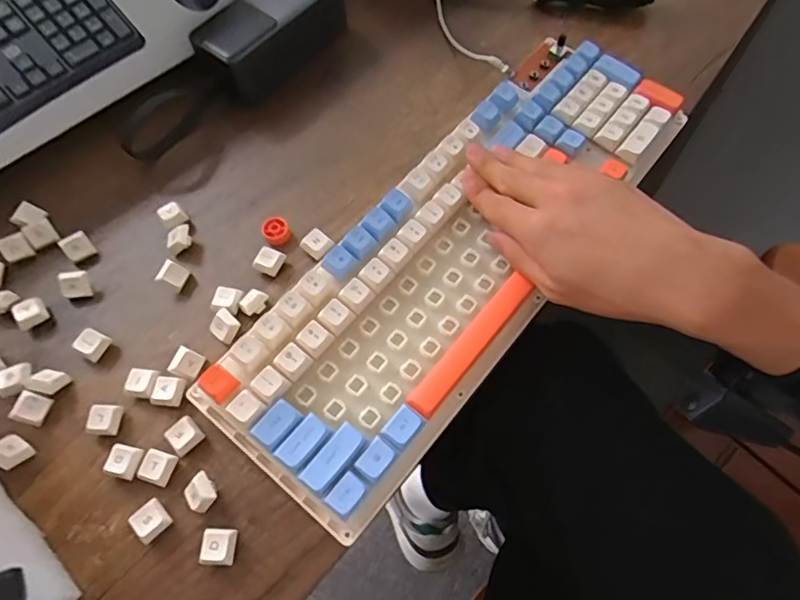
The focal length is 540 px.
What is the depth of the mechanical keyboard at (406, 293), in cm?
37.1
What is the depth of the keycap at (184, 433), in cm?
32.7
